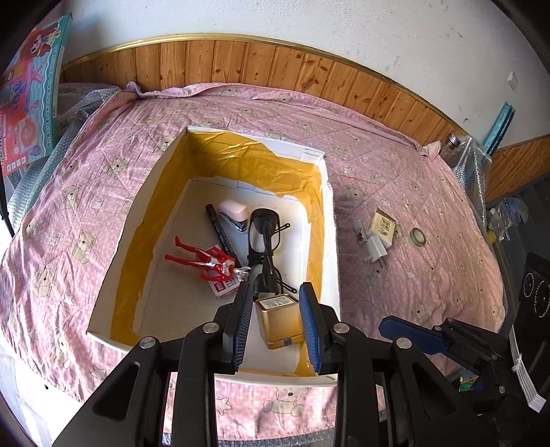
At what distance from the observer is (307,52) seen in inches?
18.24

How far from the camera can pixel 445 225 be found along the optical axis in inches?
19.52

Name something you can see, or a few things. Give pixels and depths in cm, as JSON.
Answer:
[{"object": "white plug", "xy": [375, 250], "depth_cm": 35.2}, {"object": "yellow-lined white box", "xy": [330, 241], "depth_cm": 22.4}, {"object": "gold tin", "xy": [280, 322], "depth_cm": 22.4}]

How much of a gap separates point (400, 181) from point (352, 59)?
427 millimetres

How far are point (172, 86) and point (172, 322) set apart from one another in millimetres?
700

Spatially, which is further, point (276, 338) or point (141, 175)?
point (141, 175)

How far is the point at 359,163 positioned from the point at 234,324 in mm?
562

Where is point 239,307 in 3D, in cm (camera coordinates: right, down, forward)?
(-1.7, 3.5, 9.4)

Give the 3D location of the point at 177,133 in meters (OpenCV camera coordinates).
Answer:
(-0.235, -0.240, 0.431)

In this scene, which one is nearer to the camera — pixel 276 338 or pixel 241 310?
pixel 241 310

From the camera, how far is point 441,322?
1.026 feet

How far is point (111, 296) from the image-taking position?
0.516ft

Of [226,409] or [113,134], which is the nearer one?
[226,409]

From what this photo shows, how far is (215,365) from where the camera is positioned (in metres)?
0.065

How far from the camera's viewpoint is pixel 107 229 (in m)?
0.284

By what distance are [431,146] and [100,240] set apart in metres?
1.166

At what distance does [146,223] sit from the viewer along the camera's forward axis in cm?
23.2

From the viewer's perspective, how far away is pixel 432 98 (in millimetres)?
536
